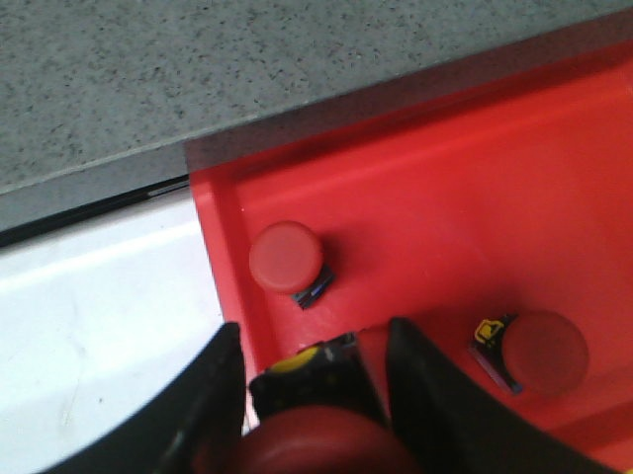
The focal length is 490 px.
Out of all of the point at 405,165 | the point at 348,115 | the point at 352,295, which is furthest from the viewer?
the point at 405,165

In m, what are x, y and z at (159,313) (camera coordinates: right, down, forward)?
(-0.102, 0.058, 0.323)

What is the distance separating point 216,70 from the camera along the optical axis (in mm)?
261

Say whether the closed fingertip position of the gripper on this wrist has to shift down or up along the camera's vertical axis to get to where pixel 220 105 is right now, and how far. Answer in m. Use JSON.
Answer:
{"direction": "up", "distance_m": 0.095}

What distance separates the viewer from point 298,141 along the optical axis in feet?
0.97

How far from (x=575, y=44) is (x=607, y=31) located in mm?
18

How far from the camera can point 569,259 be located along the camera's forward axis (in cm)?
31.1

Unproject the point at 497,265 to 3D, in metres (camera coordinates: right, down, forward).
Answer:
(0.117, 0.025, 0.313)

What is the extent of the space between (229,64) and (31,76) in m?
0.11

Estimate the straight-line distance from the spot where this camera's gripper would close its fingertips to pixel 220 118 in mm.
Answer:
170

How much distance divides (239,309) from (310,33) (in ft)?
0.53

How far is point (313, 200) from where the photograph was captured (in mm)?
332

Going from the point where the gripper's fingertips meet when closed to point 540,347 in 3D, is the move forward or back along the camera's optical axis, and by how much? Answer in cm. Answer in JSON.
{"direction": "forward", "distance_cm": 11.0}

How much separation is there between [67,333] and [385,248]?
0.22 m

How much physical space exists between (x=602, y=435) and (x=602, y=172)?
6.48 inches

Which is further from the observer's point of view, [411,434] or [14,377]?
[14,377]

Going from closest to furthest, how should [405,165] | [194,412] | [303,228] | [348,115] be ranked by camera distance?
1. [194,412]
2. [303,228]
3. [348,115]
4. [405,165]

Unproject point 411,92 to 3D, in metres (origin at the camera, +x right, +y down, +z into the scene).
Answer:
(0.055, -0.075, 0.273)

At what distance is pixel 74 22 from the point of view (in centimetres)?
27.4

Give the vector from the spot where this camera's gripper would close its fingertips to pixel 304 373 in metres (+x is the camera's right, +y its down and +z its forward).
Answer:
(-0.005, 0.004, 0.002)

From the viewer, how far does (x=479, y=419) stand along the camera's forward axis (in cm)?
7.3

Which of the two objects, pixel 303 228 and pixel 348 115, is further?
pixel 348 115

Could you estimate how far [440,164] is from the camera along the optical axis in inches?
13.18

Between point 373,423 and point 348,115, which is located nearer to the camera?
point 373,423

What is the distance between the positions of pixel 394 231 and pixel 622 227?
145mm

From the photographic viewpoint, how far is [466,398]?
7.9 cm

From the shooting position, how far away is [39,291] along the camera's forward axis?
13.12 inches
